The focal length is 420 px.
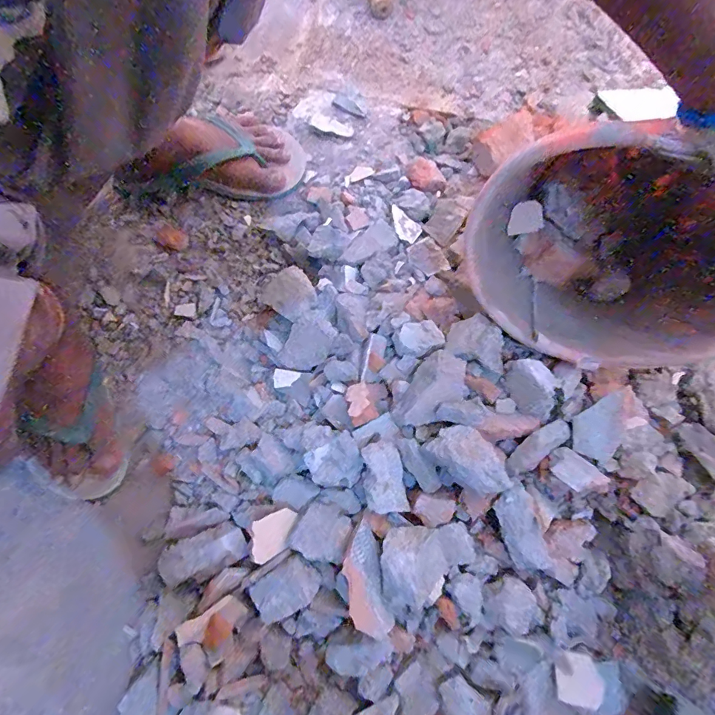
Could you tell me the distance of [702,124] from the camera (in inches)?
11.37

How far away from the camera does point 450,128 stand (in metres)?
0.599

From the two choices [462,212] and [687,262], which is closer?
[687,262]

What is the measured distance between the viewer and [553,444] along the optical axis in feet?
1.409

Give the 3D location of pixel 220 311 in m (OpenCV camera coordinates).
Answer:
(-0.175, -0.059, 0.543)

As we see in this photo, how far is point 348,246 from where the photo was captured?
527 millimetres

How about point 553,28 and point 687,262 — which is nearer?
point 687,262

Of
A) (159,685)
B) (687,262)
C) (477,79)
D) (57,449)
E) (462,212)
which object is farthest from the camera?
(477,79)

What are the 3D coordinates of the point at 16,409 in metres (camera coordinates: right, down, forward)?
(-0.375, 0.057, 0.465)

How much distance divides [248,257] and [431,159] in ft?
0.949

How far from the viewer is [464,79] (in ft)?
2.042

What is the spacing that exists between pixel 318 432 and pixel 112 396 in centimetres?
26.3

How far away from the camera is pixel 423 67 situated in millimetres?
631

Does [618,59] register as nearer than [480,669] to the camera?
No

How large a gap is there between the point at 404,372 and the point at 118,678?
436 millimetres

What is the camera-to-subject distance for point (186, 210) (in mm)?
574

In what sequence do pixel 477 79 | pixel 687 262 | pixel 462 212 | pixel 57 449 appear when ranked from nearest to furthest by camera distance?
pixel 687 262
pixel 57 449
pixel 462 212
pixel 477 79

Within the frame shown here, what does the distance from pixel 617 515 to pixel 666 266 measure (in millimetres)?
250

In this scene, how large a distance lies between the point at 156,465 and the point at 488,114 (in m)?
0.642

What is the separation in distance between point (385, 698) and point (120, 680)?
0.273 meters

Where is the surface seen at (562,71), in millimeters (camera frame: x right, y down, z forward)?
(303, -422, 625)

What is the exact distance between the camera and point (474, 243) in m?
0.534

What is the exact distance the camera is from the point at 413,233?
1.811 ft
